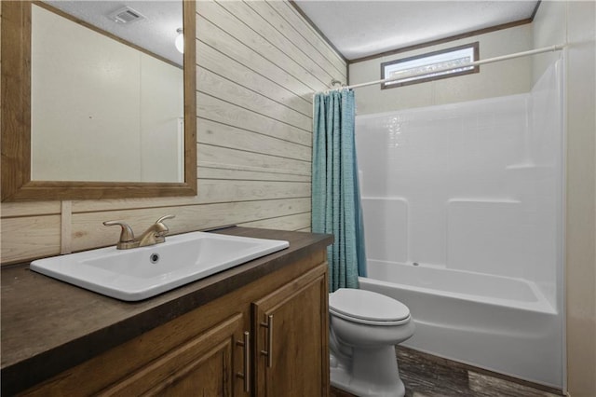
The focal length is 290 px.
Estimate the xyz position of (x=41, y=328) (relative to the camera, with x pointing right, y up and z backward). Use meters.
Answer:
(-0.39, -0.20, -0.45)

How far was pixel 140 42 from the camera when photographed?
1.11 meters

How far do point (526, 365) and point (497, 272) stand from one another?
0.83 meters

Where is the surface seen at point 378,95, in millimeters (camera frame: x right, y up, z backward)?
(806, 1029, -2910)

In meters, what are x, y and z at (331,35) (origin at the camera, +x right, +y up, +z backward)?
(0.30, 1.41, -2.53)

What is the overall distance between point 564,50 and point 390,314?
67.9 inches

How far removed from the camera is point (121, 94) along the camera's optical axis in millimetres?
1044

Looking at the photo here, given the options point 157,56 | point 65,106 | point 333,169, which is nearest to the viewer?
point 65,106

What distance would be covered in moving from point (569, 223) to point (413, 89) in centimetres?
171

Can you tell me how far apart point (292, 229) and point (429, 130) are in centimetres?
155

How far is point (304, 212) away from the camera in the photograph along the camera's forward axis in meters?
2.22

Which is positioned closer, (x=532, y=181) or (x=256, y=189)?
(x=256, y=189)

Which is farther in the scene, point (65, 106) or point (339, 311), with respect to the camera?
point (339, 311)

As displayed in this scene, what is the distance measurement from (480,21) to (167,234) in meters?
2.84

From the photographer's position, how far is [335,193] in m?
2.15

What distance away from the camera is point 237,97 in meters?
1.56

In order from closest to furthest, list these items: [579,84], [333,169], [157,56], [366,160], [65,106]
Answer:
[65,106] < [157,56] < [579,84] < [333,169] < [366,160]

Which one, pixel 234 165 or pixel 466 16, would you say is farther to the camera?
pixel 466 16

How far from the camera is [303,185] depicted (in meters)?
2.20

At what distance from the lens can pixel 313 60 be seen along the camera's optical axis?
92.9 inches

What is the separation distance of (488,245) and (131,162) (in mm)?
2548

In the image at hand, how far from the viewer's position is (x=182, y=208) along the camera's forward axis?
125cm

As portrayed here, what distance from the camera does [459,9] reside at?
7.24 feet
